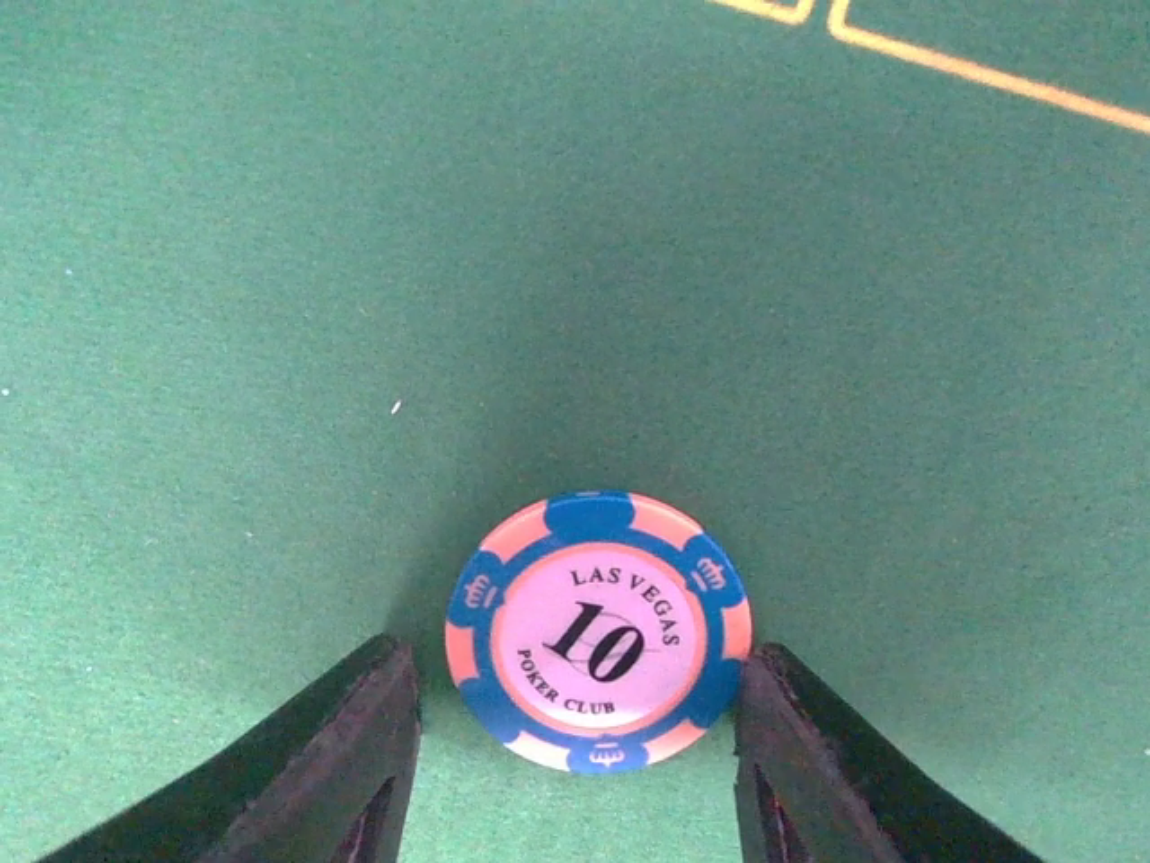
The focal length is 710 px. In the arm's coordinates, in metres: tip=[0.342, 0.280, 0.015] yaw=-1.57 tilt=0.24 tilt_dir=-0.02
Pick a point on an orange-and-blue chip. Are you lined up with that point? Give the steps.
Orange-and-blue chip: pixel (601, 612)
Spot straight below the gripper: (583, 679)
Offset right in the image ≈ 0.002 m
Offset up in the image ≈ 0.012 m
Image right, in the arm's axes = (cos(yaw), sin(yaw)) = (cos(-1.57), sin(-1.57)) = (0.001, -1.000)
Image up, in the arm's axes = (-sin(yaw), cos(yaw)) = (1.000, 0.001)
Move = offset right * image right + offset up * image up = 0.002 * (0.001, -1.000) + 0.012 * (1.000, 0.001) = (0.012, -0.002) m
New position = tip + move = (0.342, 0.280) + (0.012, -0.002) = (0.354, 0.278) m
Length of the move = sqrt(0.012^2 + (-0.002)^2) = 0.012 m
Lined up (within 0.02 m)? 0.012 < 0.02, so yes
